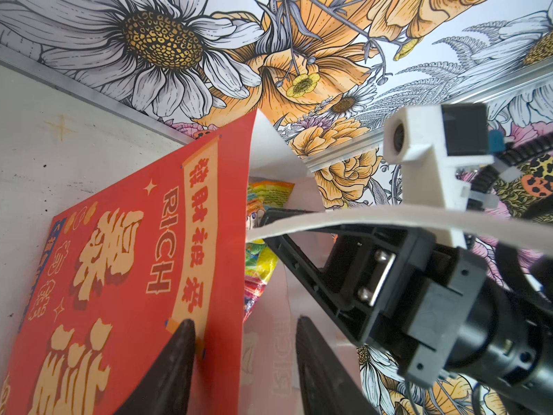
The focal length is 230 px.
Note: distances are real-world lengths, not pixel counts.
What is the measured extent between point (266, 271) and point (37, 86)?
34.8cm

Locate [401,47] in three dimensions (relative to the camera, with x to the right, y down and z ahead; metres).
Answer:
(0.215, -0.262, 0.431)

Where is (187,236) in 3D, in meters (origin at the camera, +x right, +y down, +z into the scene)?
(-0.044, 0.013, 0.109)

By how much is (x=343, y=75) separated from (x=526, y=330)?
43.2cm

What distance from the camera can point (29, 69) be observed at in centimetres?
25.7

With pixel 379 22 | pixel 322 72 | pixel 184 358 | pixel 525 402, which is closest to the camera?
pixel 184 358

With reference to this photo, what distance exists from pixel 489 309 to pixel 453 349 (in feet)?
0.092

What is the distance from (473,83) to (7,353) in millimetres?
902

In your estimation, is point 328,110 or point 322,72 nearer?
point 322,72

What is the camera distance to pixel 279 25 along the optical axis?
325 mm

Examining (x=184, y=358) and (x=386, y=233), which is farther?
(x=386, y=233)

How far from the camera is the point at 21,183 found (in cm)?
21.7

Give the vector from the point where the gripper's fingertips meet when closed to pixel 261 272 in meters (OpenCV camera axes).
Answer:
(0.001, -0.003, 0.081)

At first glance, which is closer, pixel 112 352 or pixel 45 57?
pixel 112 352

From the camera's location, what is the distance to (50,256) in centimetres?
19.5

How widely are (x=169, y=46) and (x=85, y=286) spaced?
30.6 cm

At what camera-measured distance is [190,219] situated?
112 millimetres

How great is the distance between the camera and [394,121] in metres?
0.173

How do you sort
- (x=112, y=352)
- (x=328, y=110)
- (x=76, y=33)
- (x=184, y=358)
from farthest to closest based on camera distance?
1. (x=328, y=110)
2. (x=76, y=33)
3. (x=112, y=352)
4. (x=184, y=358)

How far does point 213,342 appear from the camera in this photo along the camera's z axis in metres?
0.084

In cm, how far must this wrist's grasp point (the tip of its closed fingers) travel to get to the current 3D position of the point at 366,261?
7.7

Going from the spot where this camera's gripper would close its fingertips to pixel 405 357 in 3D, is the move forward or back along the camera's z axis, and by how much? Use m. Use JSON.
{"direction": "forward", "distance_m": 0.030}

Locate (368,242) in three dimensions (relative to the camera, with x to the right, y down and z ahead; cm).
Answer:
(5.0, 1.8, 13.9)

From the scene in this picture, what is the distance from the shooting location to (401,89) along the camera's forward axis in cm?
55.0

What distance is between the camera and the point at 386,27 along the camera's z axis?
1.252 ft

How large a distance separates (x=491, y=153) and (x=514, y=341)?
0.317ft

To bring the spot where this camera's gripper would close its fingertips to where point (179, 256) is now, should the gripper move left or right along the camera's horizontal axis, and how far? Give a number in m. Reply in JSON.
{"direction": "left", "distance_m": 0.034}
